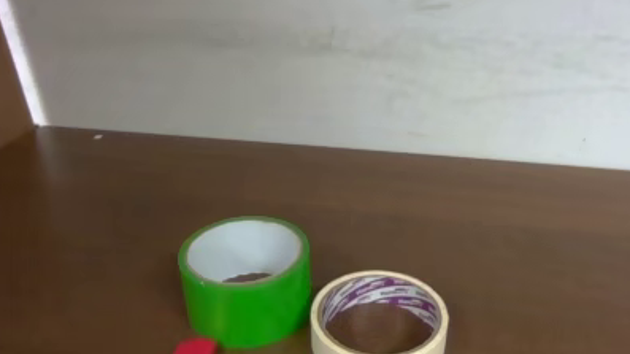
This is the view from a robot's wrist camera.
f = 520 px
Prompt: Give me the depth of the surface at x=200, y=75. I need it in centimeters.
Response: About 66.2 centimeters.

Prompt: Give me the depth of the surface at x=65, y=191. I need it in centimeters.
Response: About 56.4 centimeters.

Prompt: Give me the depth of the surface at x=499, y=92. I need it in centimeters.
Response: About 57.1 centimeters.

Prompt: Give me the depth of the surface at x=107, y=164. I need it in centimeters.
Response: About 62.5 centimeters.

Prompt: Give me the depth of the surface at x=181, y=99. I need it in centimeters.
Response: About 68.3 centimeters.

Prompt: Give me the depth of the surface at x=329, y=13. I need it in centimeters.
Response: About 58.8 centimeters.

